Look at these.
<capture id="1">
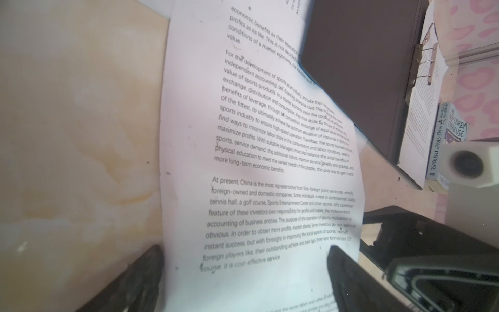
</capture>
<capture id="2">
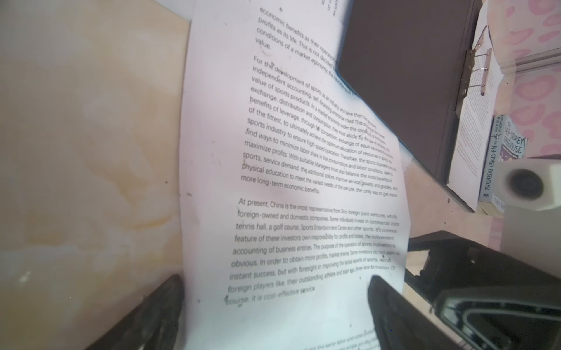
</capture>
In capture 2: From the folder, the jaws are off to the left as seen in the photo.
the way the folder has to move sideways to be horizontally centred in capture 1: left.
